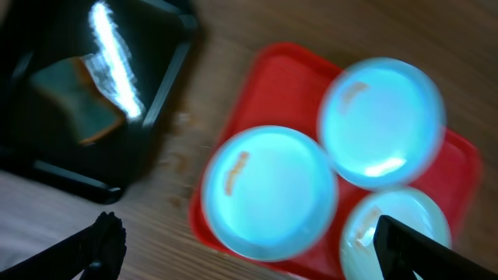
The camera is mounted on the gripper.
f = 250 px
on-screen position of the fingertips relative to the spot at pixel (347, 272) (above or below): Above
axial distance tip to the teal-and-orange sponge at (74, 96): 0.24 metres
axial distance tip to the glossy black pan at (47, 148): 0.21 metres
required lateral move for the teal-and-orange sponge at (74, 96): Left
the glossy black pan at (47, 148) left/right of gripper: Left
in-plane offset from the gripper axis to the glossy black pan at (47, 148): Left by 0.25 metres / down by 0.07 metres
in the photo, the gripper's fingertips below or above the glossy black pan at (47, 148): Below
